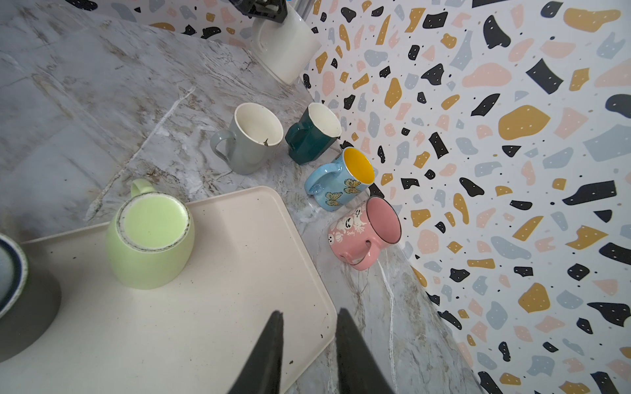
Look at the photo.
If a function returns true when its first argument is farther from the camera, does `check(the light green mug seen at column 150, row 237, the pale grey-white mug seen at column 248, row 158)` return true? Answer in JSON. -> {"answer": "no"}
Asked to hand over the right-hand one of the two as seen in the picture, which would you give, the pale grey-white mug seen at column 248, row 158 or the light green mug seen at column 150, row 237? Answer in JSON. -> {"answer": "the pale grey-white mug"}
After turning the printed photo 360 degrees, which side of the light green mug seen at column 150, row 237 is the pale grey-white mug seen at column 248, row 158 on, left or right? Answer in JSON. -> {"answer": "right"}
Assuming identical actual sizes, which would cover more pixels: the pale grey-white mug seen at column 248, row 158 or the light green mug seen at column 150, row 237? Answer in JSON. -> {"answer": "the light green mug"}
